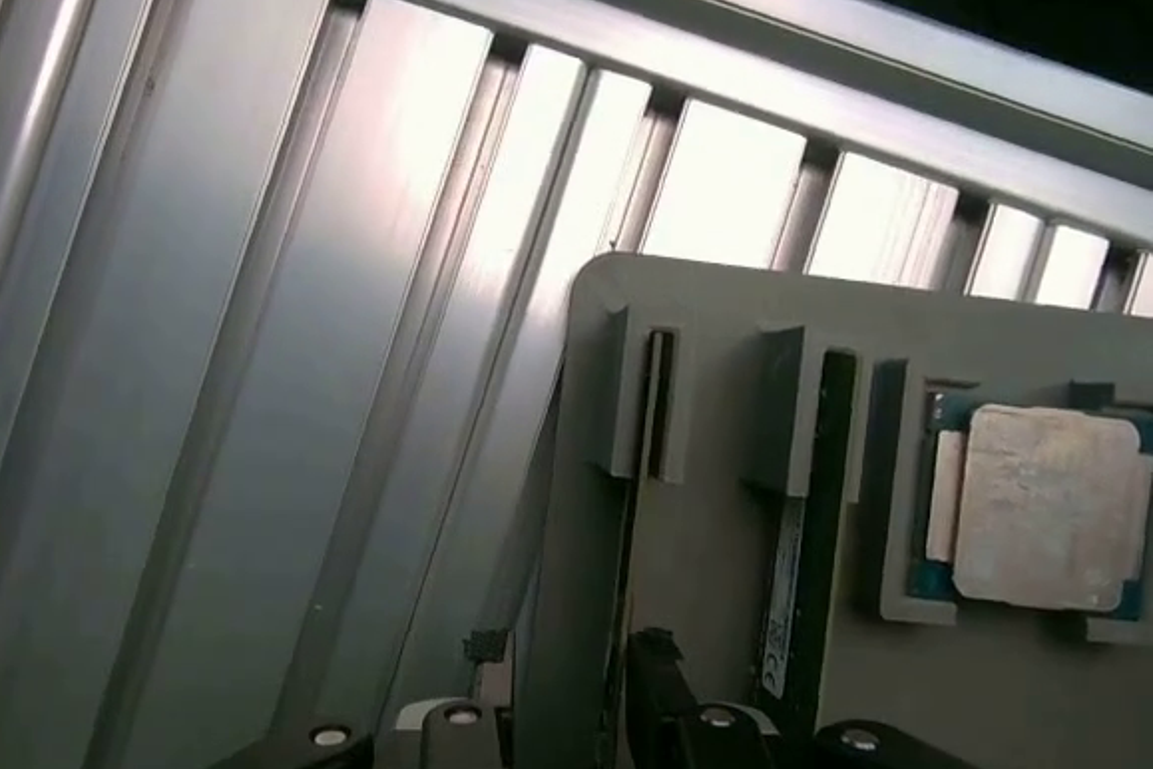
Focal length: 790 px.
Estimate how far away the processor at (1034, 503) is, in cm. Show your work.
Physical size ≈ 4.4 cm
Edges: (1023, 606), (1046, 406)
Size in the image = √((1046 - 1023)² + (606 - 406)²) = 201 px
Distance from the camera = focal length · physical size / size in the image = 790 · 4.4 / 201 = 17.3 cm
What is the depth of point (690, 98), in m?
0.190
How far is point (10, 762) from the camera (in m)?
0.182
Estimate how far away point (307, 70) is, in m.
0.187
